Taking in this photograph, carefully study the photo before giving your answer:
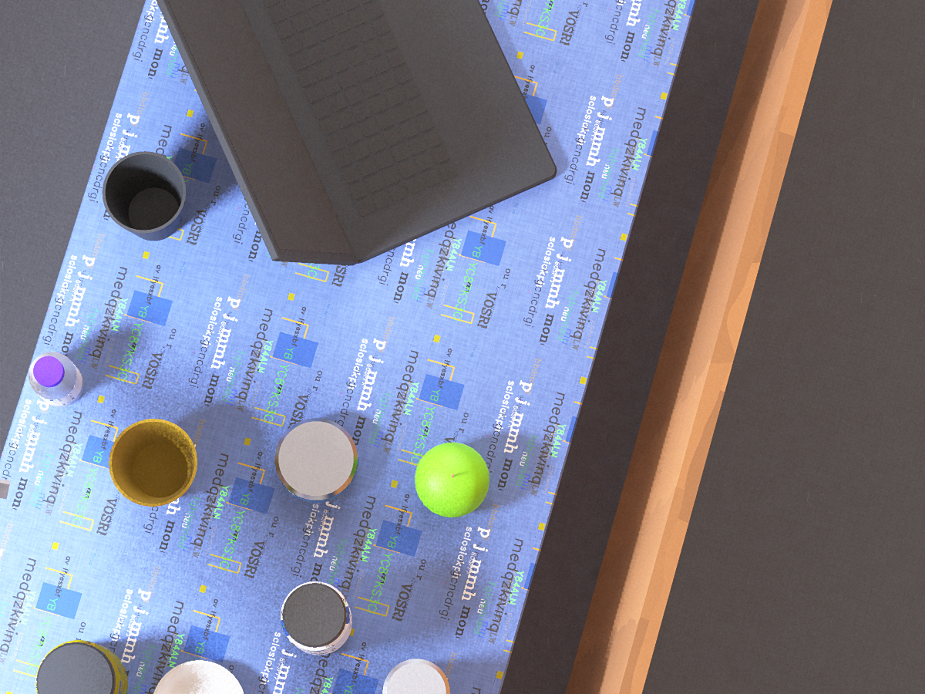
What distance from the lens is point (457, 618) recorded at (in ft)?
9.128

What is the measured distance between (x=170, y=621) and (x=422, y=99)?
0.606 meters

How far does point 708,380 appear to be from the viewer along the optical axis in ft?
8.232

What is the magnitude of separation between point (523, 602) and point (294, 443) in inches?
11.31

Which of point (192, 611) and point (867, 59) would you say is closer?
point (192, 611)

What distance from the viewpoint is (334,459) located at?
2.770 metres

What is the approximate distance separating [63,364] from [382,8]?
1.675 ft

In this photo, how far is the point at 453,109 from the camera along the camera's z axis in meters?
2.853

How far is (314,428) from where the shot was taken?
9.104ft

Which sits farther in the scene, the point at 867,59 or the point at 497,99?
the point at 867,59

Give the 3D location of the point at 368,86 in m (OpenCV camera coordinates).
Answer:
(-0.099, -0.274, 2.854)

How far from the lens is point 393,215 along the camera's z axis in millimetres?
2834

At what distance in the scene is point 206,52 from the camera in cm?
270.3

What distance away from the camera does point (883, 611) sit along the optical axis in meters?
3.562

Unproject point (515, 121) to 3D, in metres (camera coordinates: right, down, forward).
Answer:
(0.056, -0.238, 2.852)

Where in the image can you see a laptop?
[359,117]

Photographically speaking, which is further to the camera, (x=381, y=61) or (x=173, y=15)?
(x=381, y=61)

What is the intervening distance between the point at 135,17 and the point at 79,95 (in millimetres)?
131
